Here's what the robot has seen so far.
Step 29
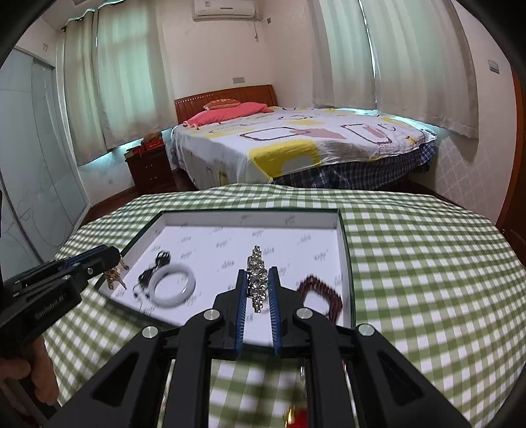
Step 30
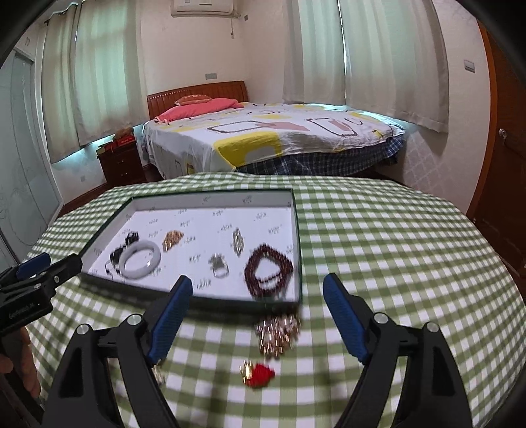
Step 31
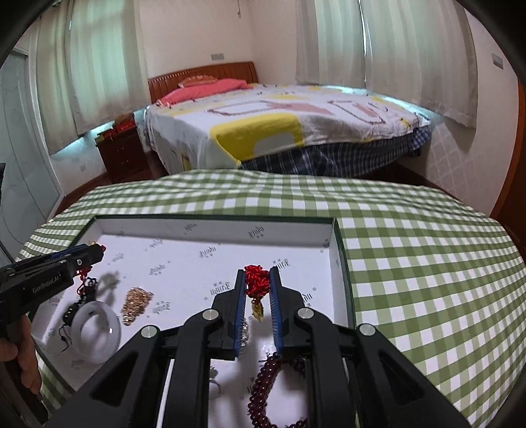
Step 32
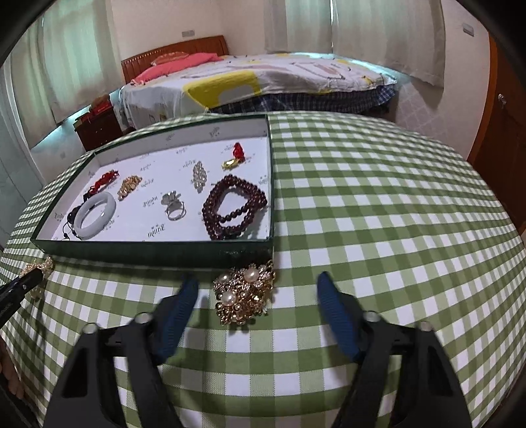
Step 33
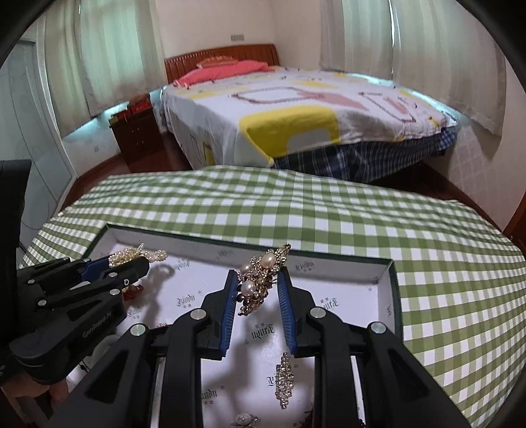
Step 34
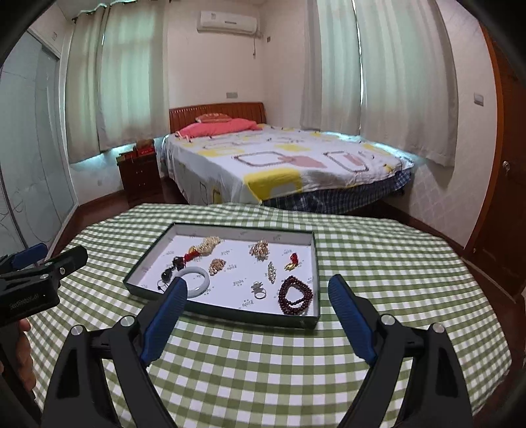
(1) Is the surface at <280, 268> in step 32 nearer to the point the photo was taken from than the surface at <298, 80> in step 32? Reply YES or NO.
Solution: YES
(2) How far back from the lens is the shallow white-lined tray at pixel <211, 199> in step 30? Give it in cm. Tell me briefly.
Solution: Roughly 35.1 cm.
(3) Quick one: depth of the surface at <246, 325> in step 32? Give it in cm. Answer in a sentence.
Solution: I'd estimate 11.5 cm.
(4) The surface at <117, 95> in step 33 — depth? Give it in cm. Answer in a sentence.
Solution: That's 137.4 cm.
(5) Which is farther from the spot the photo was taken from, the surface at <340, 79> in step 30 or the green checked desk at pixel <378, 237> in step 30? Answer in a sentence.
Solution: The farther one is the surface at <340, 79> in step 30.
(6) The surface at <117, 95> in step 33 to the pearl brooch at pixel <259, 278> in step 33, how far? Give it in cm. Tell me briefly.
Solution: Straight line: 236.9 cm.
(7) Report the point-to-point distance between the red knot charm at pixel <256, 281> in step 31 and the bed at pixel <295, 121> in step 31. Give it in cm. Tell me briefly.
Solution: 42.1 cm
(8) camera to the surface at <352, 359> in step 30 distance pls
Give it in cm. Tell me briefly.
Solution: About 13.7 cm from the camera.
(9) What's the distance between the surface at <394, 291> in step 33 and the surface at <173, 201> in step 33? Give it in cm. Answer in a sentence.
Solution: They're about 28.8 cm apart.
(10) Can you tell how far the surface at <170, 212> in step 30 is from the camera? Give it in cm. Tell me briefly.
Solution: Estimated at 36.1 cm.
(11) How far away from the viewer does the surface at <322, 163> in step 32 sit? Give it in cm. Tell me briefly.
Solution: 21.7 cm, roughly.
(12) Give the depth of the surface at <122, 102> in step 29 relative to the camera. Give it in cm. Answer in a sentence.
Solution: I'd say 157.9 cm.
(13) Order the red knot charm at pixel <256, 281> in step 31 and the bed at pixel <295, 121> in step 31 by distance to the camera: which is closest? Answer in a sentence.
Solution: The nearer one is the red knot charm.
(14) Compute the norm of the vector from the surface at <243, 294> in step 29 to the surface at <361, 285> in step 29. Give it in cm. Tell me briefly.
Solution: About 18.2 cm apart.
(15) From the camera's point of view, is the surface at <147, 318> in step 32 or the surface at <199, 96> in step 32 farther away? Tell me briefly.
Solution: Farther: the surface at <199, 96> in step 32
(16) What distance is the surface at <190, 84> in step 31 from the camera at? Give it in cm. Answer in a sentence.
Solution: The camera is 159.9 cm from the surface at <190, 84> in step 31.
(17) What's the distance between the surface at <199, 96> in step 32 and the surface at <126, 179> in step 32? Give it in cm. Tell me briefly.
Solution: 31.6 cm
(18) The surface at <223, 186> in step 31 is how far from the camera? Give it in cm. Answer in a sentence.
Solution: Its depth is about 32.9 cm.
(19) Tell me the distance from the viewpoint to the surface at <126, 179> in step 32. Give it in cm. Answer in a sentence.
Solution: Its depth is about 22.3 cm.
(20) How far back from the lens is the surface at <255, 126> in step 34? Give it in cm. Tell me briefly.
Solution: About 217.6 cm.
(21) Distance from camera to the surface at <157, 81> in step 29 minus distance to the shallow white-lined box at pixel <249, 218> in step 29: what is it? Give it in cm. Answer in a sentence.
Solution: The surface at <157, 81> in step 29 is farther by 132.2 cm.
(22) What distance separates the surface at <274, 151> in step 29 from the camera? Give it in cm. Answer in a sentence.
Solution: It's 51.2 cm away.
